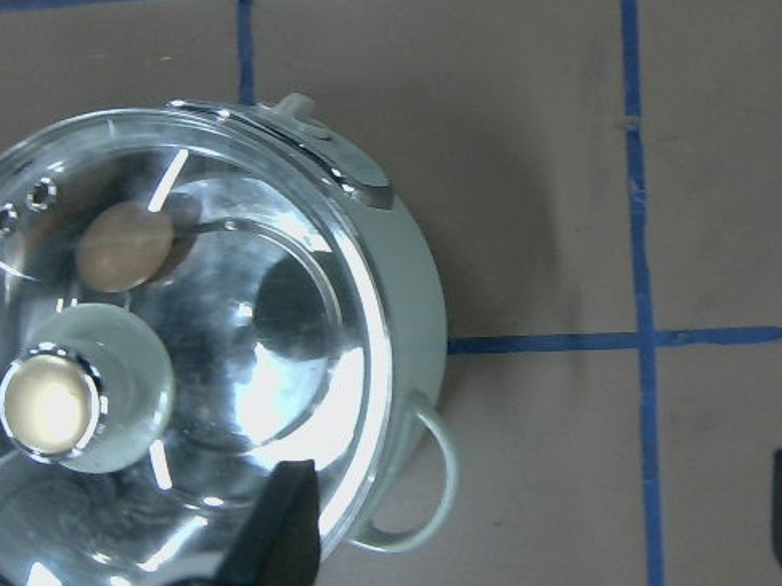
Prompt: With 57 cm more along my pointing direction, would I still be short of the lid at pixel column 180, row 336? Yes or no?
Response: no

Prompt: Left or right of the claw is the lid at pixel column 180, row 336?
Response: Pretty sure it's left.

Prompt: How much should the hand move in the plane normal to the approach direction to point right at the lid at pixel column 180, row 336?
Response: It's 18.7 cm left and 4.4 cm down in the gripper's frame.

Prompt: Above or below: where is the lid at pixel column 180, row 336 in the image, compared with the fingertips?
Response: The lid at pixel column 180, row 336 appears above the fingertips in the image.

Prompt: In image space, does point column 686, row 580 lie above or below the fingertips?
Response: In the shot, point column 686, row 580 is below the fingertips.

